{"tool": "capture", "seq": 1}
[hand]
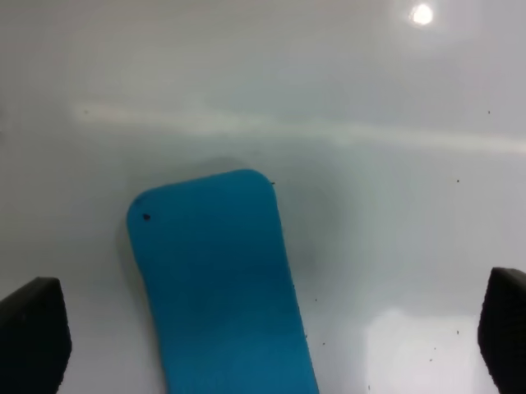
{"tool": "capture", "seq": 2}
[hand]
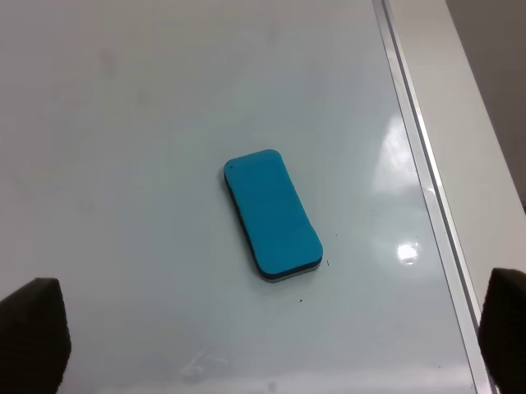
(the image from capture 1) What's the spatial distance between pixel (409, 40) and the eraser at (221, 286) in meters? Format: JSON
{"value_m": 0.112}
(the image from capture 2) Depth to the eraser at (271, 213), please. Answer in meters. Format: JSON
{"value_m": 0.386}
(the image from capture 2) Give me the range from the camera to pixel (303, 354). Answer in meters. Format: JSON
{"value_m": 0.340}
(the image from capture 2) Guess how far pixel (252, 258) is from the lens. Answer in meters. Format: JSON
{"value_m": 0.382}
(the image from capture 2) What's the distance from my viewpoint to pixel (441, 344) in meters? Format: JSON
{"value_m": 0.345}
